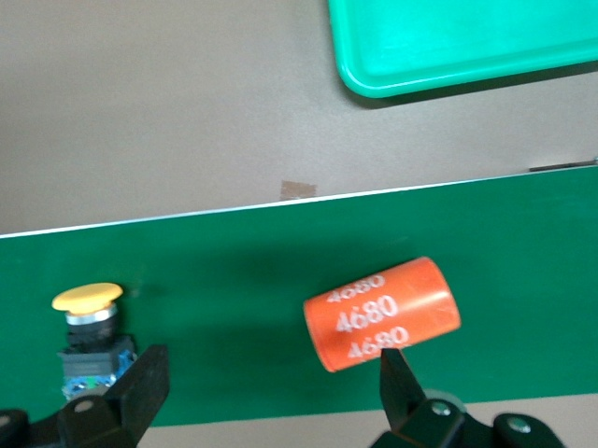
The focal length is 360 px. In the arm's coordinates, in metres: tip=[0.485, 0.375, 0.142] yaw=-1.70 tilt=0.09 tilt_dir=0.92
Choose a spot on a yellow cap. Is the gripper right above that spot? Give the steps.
Yellow cap: at (88, 299)
Where the gripper would land: (293, 305)
Offset right in the image ≈ -0.132 m
Offset up in the image ≈ 0.008 m
Image right, in the arm's axes = (cos(yaw), sin(yaw)) = (cos(-1.70), sin(-1.70)) = (-0.129, -0.992)
Image up, in the arm's axes = (-sin(yaw), cos(yaw)) = (0.992, -0.129)
Move = offset right × image right + offset up × image up = -0.132 × (-0.129, -0.992) + 0.008 × (0.992, -0.129) = (0.025, 0.130) m
Target = tip + move = (0.485, 0.375) + (0.025, 0.130) = (0.510, 0.505) m
Distance to move = √(0.025² + 0.130²) = 0.132 m
Lined up (within 0.02 m)? 0.132 ≥ 0.02, so no
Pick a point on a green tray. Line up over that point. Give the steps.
Green tray: at (412, 46)
Where the gripper would land: (293, 305)
Offset right in the image ≈ 0.092 m
Offset up in the image ≈ 0.191 m
Image right, in the arm's axes = (cos(yaw), sin(yaw)) = (cos(-1.70), sin(-1.70)) = (-0.129, -0.992)
Image up, in the arm's axes = (-sin(yaw), cos(yaw)) = (0.992, -0.129)
Move = offset right × image right + offset up × image up = 0.092 × (-0.129, -0.992) + 0.191 × (0.992, -0.129) = (0.178, -0.116) m
Target = tip + move = (0.485, 0.375) + (0.178, -0.116) = (0.663, 0.259) m
Distance to move = √(0.178² + (-0.116)²) = 0.212 m
Lined up already (within 0.02 m)? 0.212 ≥ 0.02, so no
